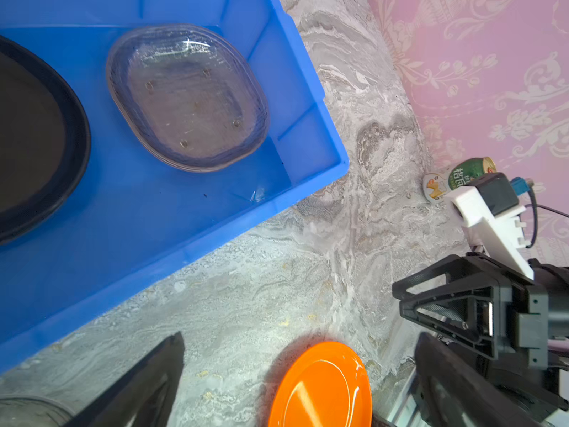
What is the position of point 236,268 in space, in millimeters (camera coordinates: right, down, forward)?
(-53, 57, 275)

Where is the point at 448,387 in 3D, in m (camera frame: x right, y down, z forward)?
(0.051, 0.051, 0.072)

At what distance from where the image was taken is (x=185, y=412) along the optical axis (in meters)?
0.230

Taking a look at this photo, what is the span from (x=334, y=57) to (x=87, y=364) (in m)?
0.499

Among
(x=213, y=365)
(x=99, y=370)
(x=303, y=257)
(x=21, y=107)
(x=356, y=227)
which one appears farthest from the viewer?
(x=356, y=227)

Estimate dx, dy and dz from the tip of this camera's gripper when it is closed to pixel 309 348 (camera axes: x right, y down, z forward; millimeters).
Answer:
(27, 109, 208)

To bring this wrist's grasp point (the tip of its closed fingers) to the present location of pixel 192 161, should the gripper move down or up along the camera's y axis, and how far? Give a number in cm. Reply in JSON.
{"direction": "up", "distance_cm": 9.7}

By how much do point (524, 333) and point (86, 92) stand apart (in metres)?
0.418

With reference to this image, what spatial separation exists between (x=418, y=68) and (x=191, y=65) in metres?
0.525

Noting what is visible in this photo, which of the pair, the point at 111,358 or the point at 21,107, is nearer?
the point at 21,107

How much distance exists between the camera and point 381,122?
46.0 cm

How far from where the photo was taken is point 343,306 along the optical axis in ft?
1.109

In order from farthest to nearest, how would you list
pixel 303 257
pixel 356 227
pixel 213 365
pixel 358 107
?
pixel 358 107 → pixel 356 227 → pixel 303 257 → pixel 213 365

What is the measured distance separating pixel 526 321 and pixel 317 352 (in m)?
0.202

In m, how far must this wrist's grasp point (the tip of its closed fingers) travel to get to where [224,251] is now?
0.191

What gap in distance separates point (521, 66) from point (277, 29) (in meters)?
0.488

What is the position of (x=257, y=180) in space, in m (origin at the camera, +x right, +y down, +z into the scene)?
(-0.033, -0.039, 0.300)

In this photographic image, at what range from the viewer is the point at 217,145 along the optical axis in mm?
270

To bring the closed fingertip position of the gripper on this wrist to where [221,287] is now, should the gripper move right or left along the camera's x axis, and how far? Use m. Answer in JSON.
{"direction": "left", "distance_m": 0.072}

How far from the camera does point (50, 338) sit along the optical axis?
0.128 m

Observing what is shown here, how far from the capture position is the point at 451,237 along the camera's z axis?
0.518m

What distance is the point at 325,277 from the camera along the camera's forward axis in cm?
33.2

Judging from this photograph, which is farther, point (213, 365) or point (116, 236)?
point (213, 365)

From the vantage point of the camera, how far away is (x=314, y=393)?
29.0 cm

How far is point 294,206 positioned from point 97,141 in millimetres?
214

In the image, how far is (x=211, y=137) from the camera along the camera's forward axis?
0.270 m

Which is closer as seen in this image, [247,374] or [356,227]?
[247,374]
